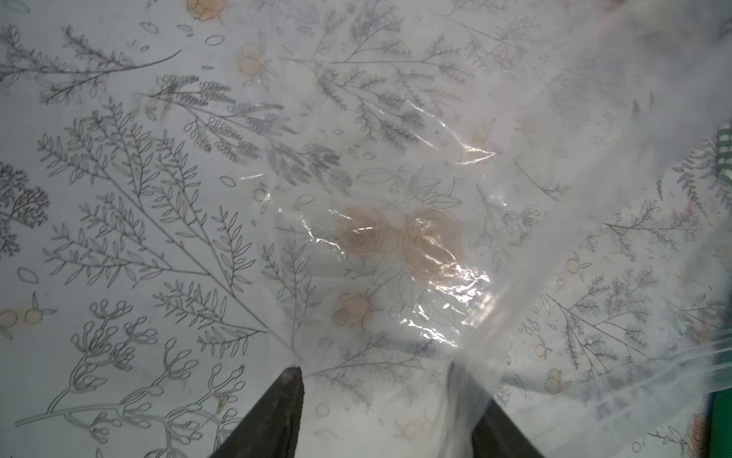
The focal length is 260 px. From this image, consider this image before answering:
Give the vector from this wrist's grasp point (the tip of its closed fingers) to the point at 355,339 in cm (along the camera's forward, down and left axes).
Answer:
(3.9, 0.4, 0.7)

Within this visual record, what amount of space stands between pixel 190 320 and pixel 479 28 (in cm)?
23.4

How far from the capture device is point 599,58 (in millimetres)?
186

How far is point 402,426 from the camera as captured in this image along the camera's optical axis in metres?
0.13

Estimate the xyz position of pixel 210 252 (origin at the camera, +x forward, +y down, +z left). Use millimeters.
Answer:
(127, 11, 79)

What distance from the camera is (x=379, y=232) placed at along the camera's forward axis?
5.63 inches

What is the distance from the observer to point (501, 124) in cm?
16.5

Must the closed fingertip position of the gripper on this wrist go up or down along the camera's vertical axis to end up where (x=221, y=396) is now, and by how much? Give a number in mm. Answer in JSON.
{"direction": "down", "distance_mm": 24}

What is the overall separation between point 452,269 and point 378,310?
0.157ft

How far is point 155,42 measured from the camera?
134 millimetres

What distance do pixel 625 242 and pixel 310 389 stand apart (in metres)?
0.21

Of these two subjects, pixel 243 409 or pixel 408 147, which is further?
pixel 408 147

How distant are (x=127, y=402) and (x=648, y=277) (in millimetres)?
303

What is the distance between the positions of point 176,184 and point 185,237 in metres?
0.03

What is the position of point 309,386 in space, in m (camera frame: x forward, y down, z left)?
(0.128, 0.073, 0.029)

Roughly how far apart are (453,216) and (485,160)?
0.04 metres

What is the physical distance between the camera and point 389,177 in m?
0.15

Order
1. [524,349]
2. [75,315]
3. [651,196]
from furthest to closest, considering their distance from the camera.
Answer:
[651,196] → [524,349] → [75,315]

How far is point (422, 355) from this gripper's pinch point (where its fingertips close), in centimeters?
5.4

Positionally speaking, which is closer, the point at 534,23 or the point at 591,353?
the point at 591,353

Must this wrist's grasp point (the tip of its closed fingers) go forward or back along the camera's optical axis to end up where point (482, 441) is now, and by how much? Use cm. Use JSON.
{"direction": "back", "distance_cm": 2.9}

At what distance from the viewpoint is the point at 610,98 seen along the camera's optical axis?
183 millimetres

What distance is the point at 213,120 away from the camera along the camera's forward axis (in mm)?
135

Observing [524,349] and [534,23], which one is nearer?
[524,349]

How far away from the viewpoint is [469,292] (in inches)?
5.81

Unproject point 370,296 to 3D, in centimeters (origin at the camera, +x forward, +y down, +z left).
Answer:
(13.8, 3.4, -0.1)

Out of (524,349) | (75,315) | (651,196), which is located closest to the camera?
(75,315)
